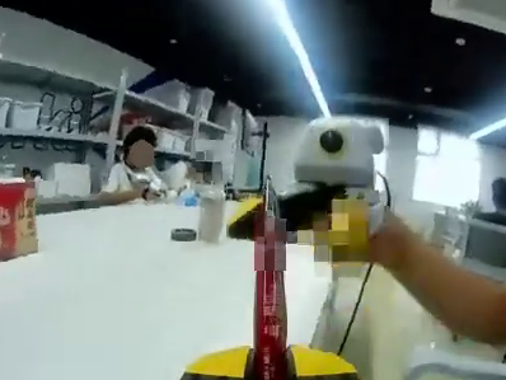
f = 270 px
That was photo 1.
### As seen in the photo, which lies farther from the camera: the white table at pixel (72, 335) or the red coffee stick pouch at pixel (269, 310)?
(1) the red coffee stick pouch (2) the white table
2

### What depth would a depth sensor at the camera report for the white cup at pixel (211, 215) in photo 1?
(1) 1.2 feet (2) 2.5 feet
2

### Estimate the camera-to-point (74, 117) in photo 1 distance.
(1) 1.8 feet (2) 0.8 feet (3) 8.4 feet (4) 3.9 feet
3

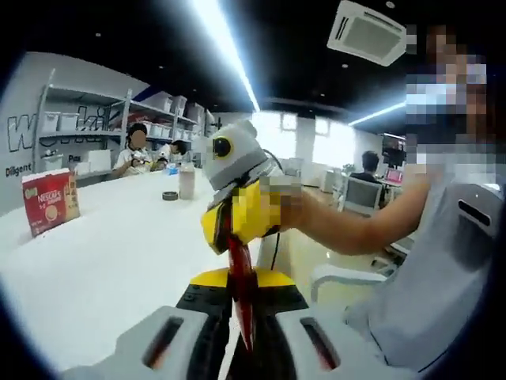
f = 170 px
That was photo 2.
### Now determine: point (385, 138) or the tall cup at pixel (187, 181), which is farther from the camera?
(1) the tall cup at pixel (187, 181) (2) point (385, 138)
2

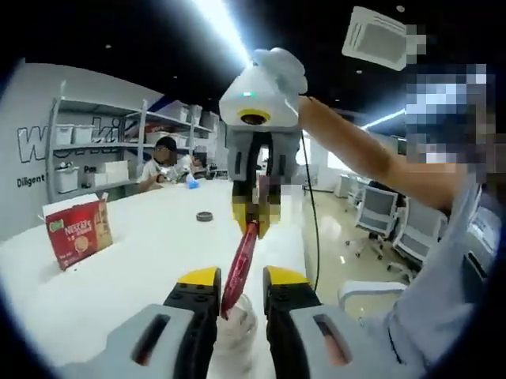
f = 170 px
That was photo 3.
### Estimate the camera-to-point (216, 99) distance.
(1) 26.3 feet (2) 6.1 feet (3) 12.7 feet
3

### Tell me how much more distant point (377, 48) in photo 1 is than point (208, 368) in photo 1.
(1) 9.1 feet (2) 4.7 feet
1

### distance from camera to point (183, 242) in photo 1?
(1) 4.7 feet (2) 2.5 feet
2

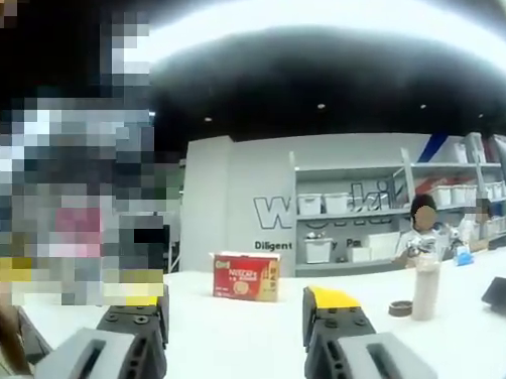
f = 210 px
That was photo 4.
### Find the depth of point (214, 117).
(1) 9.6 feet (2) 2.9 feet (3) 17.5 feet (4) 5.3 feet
1

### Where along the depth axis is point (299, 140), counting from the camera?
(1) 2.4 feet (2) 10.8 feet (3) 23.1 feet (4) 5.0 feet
2

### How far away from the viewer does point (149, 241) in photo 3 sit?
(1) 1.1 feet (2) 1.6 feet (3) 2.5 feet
2

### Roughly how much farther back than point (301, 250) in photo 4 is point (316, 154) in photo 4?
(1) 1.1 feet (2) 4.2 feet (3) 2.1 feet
3

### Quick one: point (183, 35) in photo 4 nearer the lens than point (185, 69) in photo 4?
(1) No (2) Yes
2

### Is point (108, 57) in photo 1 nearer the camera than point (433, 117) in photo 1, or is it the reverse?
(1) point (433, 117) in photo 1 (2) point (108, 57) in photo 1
2

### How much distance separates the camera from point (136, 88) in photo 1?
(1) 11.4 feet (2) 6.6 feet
1

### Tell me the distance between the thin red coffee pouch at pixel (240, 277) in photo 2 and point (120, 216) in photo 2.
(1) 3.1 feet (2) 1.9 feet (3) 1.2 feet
2

